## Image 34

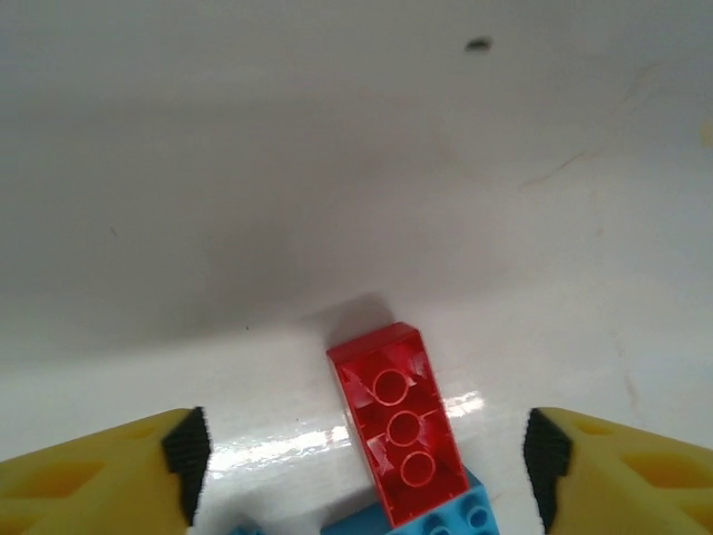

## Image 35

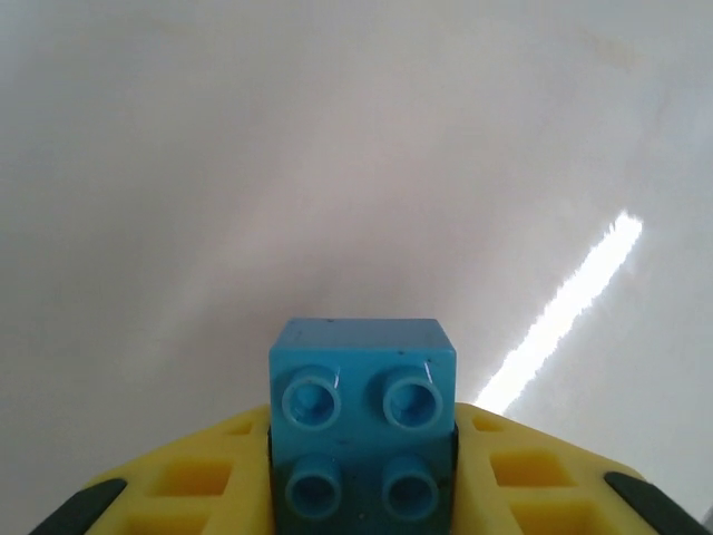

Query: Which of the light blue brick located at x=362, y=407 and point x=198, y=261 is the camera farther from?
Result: point x=198, y=261
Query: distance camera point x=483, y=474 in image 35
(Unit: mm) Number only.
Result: 64
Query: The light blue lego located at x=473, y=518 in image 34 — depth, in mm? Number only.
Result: 164
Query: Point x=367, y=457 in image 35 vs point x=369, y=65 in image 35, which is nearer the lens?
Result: point x=367, y=457 in image 35
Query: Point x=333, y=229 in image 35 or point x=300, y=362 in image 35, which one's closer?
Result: point x=300, y=362 in image 35
